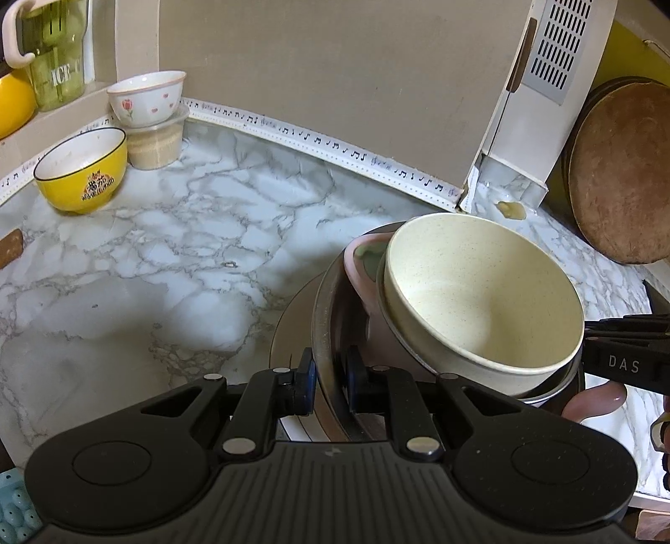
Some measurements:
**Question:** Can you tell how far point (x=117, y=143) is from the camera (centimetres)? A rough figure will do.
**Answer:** 31 cm

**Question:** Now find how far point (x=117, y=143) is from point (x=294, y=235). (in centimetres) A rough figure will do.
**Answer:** 27 cm

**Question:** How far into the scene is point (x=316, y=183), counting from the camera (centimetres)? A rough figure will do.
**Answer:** 38 cm

